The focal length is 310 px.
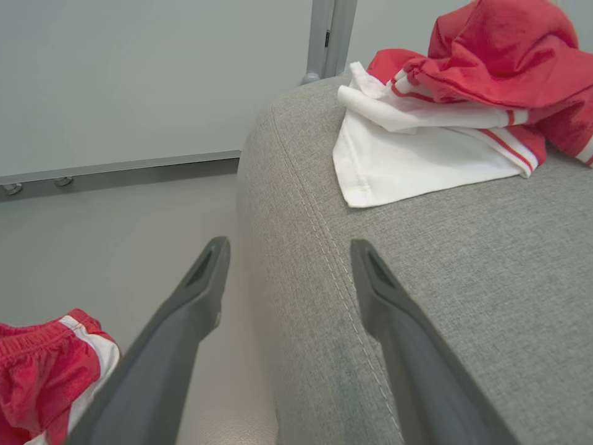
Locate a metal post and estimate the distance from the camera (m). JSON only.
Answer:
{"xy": [335, 38], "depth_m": 0.559}

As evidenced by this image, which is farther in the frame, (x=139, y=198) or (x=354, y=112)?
(x=139, y=198)

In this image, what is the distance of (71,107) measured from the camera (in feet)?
1.68

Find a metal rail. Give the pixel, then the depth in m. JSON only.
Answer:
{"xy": [69, 170], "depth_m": 0.596}

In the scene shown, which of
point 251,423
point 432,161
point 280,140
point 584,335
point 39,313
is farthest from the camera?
point 39,313

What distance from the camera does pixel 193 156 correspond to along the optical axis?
65.5cm

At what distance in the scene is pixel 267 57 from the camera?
54.8cm

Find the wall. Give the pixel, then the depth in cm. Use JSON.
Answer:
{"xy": [69, 80], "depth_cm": 47.9}

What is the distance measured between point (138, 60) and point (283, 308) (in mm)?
505

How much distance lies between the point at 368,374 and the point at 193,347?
0.366 ft

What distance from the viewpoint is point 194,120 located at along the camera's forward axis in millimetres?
597

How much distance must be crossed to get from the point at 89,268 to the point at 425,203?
0.58 meters

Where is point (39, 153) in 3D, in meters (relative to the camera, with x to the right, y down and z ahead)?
(-0.505, -0.136, 0.553)

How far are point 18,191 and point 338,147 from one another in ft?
2.58

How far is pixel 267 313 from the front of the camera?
24.8 centimetres

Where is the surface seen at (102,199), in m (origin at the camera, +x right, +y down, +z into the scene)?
(-0.435, -0.050, 0.648)

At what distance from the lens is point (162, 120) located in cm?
57.9

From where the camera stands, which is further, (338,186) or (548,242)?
(338,186)

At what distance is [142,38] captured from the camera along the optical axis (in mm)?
468

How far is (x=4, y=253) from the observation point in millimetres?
538
